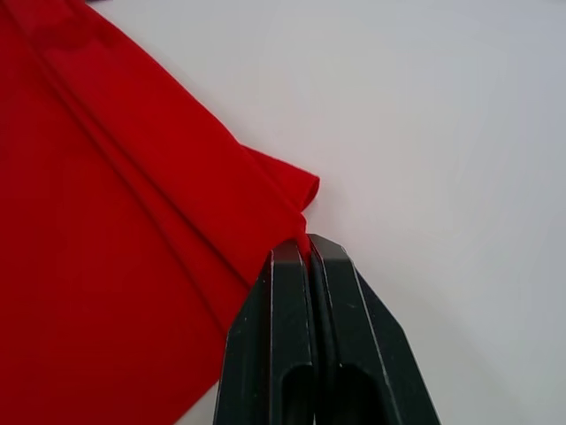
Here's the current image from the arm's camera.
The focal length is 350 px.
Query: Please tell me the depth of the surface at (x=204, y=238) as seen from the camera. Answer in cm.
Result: Around 12 centimetres.
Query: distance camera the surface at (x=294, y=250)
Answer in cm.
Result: Around 8 centimetres.
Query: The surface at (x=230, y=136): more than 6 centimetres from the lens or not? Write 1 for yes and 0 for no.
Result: 1
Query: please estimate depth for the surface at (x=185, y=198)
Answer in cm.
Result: Around 13 centimetres.
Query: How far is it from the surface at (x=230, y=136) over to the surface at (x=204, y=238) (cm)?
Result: Around 5 centimetres.
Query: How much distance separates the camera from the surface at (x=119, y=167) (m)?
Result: Around 0.15 metres.
